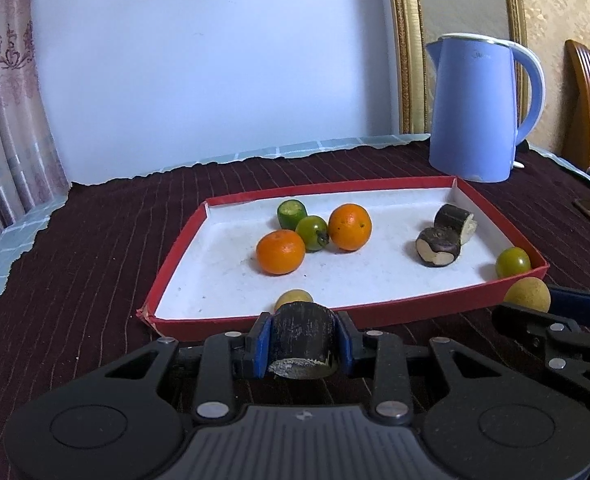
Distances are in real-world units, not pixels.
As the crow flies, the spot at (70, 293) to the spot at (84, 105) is 89.0 cm.
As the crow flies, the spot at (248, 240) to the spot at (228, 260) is 3.7 cm.
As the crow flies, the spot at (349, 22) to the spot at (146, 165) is 78.2 cm.
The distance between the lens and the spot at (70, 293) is 28.3 cm.
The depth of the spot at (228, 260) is 30.3 cm.
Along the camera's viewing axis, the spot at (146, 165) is 93.5 cm out.
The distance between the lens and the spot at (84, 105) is 80.9 cm.
